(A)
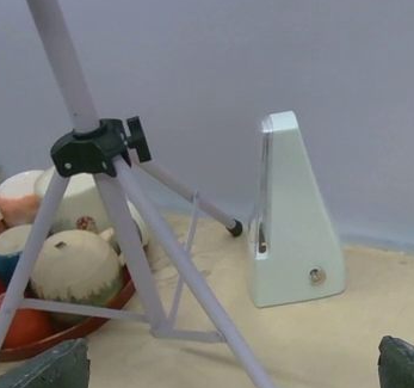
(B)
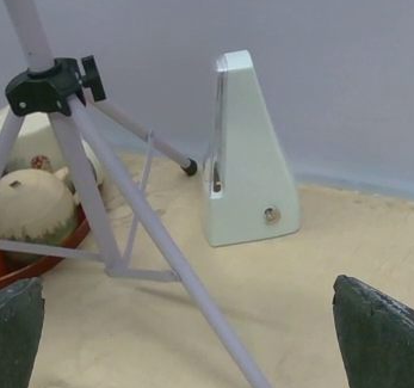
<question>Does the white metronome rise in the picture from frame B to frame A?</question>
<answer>no</answer>
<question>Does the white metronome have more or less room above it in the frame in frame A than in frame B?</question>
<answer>more</answer>
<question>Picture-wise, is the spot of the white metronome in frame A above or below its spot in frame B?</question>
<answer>below</answer>
